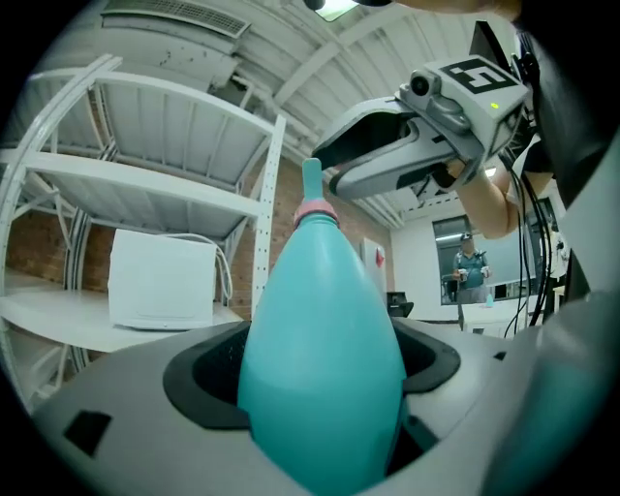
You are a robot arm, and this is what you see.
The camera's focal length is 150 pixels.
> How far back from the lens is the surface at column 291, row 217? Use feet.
4.8 ft.
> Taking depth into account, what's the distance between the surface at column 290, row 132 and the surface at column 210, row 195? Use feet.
4.3 ft.
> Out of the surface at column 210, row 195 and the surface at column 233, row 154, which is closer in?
The surface at column 210, row 195.
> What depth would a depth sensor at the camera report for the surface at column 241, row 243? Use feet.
3.5 ft.
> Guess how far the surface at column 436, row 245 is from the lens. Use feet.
9.8 ft.
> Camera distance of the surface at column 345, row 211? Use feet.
7.3 ft.
